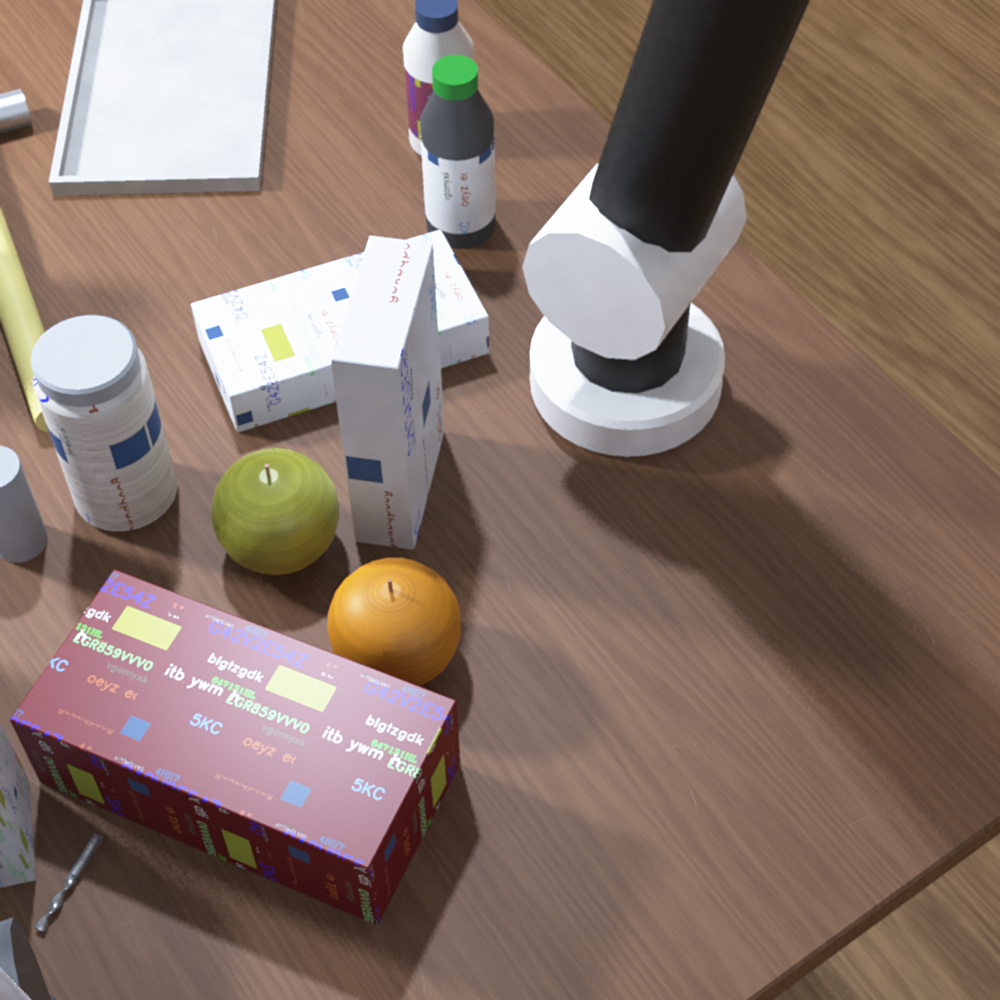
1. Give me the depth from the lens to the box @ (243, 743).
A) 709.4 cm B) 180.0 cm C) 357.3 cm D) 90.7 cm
D
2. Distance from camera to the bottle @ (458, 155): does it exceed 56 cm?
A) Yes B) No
A
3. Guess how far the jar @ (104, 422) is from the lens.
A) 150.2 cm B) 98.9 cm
B
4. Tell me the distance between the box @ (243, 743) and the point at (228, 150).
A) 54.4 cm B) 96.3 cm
A
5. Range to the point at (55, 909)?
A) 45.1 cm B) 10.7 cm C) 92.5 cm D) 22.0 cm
C
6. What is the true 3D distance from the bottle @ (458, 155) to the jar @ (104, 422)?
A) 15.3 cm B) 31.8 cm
B
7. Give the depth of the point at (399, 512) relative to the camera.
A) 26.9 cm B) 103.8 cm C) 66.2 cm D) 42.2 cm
B
